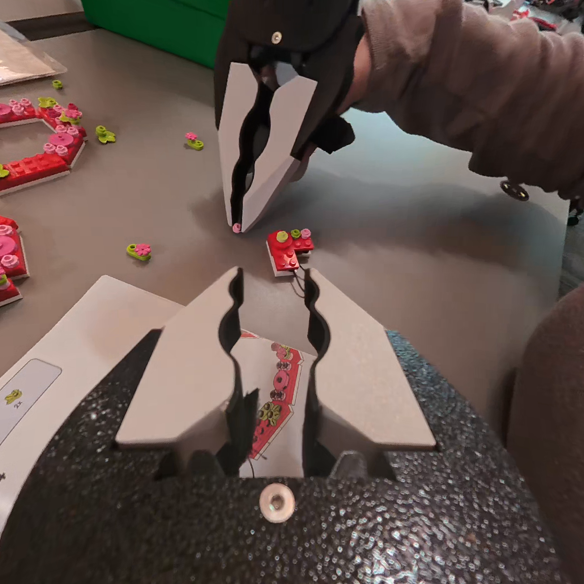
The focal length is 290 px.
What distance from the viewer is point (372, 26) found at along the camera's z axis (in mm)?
204

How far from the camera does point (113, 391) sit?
70 mm

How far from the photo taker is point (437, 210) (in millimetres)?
305

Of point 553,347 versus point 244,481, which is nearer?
point 244,481

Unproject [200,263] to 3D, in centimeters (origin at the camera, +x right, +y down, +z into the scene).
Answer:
(-6.6, -2.0, 20.2)

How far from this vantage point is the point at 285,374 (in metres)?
0.172

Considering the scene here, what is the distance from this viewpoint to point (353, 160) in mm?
320

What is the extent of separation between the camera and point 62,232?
0.187 metres

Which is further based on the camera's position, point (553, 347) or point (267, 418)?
point (553, 347)

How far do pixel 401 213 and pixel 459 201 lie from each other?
0.267 feet

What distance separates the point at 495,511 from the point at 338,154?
0.323 metres

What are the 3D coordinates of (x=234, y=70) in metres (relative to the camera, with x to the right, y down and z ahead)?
(-0.038, -0.142, 0.190)

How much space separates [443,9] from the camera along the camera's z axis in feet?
0.689

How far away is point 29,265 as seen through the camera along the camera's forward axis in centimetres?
17.0

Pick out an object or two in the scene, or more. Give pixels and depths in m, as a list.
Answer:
- instruction booklet (77, 359): 0.147 m
- green bin (159, 2): 0.310 m

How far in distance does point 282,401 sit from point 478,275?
8.27 inches

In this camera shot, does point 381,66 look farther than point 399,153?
No

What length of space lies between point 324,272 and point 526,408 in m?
0.148
